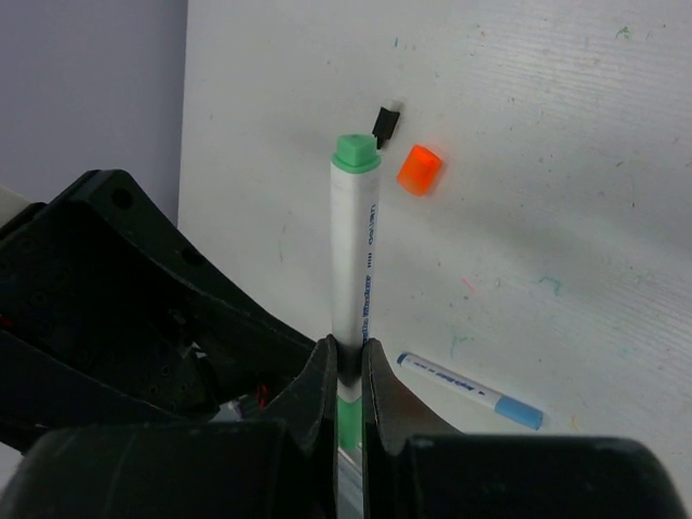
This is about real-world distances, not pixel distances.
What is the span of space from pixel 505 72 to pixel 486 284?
0.14m

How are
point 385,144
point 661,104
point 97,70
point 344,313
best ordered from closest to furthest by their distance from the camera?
point 344,313 < point 661,104 < point 385,144 < point 97,70

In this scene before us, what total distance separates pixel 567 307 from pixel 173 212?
0.61 metres

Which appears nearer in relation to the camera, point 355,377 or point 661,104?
point 355,377

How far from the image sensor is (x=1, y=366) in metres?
0.12

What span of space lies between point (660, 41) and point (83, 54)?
593 millimetres

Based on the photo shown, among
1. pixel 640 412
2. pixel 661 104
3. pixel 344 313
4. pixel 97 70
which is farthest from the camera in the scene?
pixel 97 70

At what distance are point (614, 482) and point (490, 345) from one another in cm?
29.7

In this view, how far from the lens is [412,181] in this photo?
32.5cm

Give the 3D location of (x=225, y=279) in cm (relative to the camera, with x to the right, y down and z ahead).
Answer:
(-5.2, 0.5, 17.1)

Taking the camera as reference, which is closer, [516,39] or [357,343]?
[357,343]

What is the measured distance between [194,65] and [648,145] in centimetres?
53.0

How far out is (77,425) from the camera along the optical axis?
0.412 feet

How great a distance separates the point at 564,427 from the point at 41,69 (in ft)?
2.13

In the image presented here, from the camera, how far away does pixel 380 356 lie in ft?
0.41

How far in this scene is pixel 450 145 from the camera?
312 mm

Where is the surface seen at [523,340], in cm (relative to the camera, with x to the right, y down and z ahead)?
(11.8, 5.1, 29.5)

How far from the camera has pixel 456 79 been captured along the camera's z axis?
29.9cm

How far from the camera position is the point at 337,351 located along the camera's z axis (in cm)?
13.7

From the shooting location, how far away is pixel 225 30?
489 mm

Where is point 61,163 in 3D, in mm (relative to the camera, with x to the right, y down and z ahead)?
(-386, -135, 553)

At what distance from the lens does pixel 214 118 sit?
0.54 metres

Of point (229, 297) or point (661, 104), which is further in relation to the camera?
point (661, 104)
